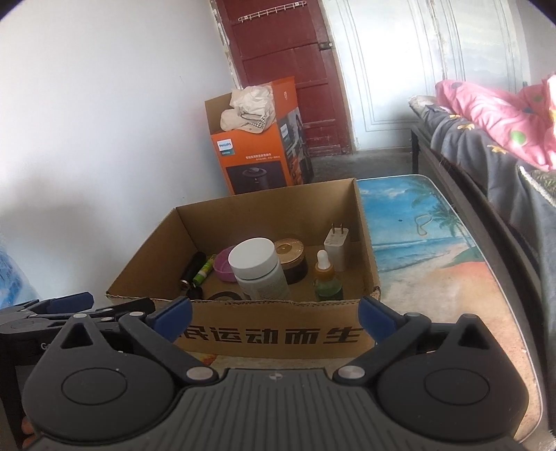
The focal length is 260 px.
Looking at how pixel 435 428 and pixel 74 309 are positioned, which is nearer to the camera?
pixel 435 428

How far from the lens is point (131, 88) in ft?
2.917

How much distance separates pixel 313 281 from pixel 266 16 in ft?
6.582

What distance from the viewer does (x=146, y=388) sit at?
0.046 metres

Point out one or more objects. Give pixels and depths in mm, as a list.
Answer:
- white-capped bottle [259, 272]: 251 mm
- cardboard box [278, 335]: 230 mm

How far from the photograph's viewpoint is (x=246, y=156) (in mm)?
1367

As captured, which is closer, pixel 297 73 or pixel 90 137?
pixel 90 137

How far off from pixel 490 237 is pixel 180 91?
59.41 inches

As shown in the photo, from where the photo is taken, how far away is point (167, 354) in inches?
2.42

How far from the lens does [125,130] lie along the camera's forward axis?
89.3 cm

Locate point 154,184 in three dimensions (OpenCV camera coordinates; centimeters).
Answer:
(-55.3, -23.6, 107.0)

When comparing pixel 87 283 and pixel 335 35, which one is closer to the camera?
pixel 87 283

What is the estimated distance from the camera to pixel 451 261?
309 mm

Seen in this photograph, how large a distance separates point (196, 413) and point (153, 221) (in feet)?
3.802

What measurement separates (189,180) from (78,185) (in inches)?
26.32

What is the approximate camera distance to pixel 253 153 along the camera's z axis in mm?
1341

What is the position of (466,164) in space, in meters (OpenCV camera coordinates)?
(0.454, -0.173, 0.480)

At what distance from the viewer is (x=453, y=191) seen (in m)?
0.710
